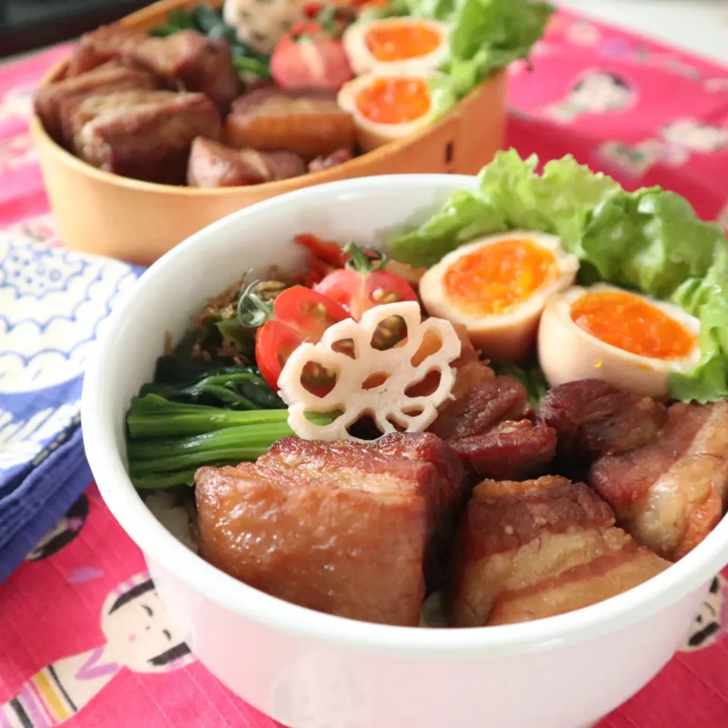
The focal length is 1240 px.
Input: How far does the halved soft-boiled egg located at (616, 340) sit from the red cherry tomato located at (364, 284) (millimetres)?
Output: 71 mm
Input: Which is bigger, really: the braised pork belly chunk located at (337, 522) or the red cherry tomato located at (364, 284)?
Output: The braised pork belly chunk
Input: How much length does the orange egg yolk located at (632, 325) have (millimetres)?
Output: 36 mm
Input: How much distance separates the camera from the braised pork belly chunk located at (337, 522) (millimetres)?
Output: 273 mm
